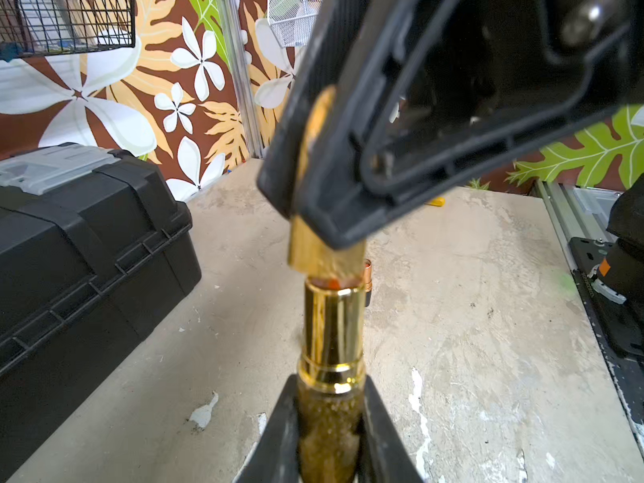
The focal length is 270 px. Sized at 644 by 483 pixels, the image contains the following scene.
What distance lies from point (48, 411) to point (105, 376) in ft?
0.160

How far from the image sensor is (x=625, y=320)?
306 millimetres

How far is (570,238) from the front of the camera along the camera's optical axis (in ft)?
1.369

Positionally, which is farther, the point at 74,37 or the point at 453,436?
the point at 74,37

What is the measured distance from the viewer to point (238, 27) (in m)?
0.661

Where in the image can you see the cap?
(323, 256)

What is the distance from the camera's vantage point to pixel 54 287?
0.803 feet

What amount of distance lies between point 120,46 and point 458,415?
56.5 centimetres

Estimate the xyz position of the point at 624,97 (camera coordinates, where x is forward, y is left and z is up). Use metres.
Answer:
(0.057, -0.067, 0.030)

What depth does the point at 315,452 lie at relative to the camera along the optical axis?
0.251ft

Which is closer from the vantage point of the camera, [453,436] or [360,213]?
[360,213]

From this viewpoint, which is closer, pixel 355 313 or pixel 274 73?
pixel 355 313

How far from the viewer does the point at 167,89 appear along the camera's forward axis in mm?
564

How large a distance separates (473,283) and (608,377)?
15.5 centimetres

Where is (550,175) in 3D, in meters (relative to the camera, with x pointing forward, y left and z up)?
(0.558, -0.491, 0.133)

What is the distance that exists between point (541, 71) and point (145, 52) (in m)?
0.657

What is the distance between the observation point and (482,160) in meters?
0.058

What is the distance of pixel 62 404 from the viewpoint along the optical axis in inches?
10.74
